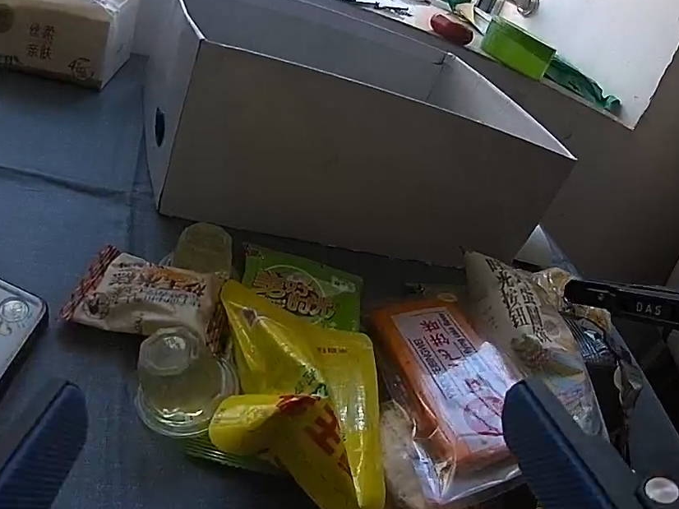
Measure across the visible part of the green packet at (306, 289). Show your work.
True size ≈ 7.1 cm
Opposite edges: (244, 267), (360, 308)
Size in the image = √((360 − 244)² + (308 − 267)²) = 123 px
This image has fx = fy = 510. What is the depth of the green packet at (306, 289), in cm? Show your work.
Depth = focal length × true size ÷ size in the image = 510 × 7.1 ÷ 123 = 29.4 cm
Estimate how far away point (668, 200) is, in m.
0.82
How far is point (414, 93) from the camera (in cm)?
50.4
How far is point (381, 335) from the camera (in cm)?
27.9
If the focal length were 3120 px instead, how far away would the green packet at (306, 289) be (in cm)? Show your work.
Depth = focal length × true size ÷ size in the image = 3120 × 7.1 ÷ 123 = 180.1 cm
